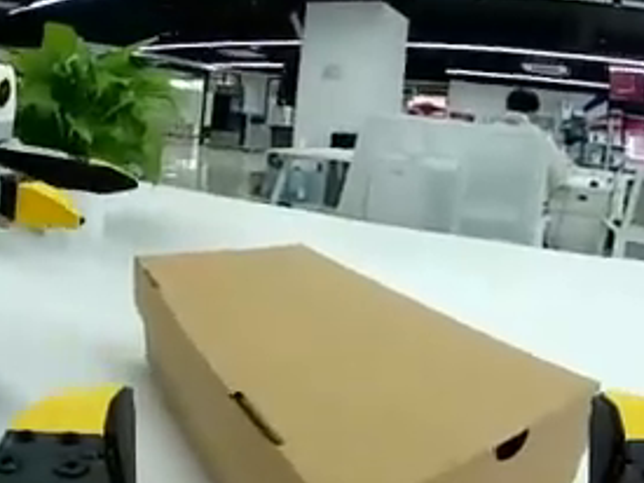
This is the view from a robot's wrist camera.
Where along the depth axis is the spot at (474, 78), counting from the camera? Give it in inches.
188.8
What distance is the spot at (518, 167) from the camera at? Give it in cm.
104.1
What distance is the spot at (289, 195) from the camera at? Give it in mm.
4132
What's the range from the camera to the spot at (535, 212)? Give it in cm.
101.6
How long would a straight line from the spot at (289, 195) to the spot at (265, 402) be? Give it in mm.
3967
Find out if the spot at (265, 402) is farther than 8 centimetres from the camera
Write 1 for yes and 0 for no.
1
